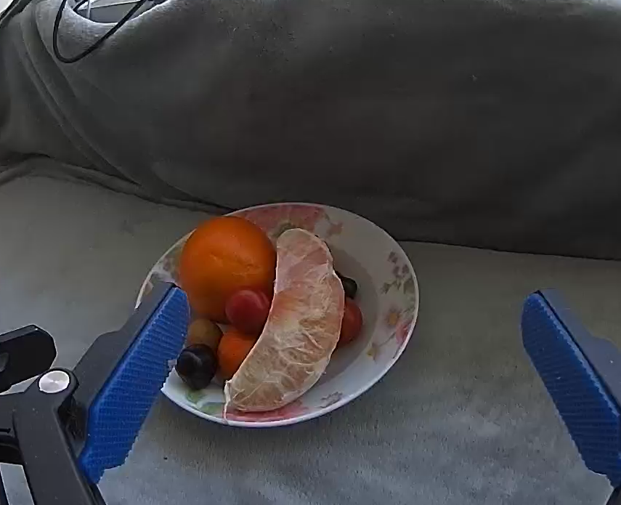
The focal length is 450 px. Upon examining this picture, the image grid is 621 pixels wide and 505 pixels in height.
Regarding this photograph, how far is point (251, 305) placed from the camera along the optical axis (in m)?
0.24

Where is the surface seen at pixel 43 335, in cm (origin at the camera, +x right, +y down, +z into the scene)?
(-9.7, 3.4, 14.1)

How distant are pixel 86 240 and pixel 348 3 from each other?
30.7 centimetres

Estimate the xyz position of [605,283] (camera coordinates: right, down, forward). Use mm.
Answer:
(210, 31, 274)

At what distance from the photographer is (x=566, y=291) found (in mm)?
277

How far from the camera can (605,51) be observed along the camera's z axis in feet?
0.63

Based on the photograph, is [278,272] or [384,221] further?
[384,221]

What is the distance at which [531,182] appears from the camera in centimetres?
27.1

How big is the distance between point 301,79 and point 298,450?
0.22 meters

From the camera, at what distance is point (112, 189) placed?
0.44m

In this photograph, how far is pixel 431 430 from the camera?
0.744 ft

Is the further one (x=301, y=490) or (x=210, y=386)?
(x=210, y=386)

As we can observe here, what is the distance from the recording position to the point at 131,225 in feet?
1.27

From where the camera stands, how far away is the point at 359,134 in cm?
29.1

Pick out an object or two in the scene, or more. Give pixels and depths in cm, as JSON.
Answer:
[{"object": "dark grape", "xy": [195, 365], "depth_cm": 23.1}, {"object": "cherry tomato", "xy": [246, 306], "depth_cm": 23.8}, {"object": "peeled pomelo segment", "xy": [299, 334], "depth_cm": 22.7}, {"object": "flowered white plate", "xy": [397, 291], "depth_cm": 27.3}]

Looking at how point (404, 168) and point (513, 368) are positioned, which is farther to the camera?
point (404, 168)

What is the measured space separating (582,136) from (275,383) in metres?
0.23

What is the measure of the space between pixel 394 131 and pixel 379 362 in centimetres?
14.8
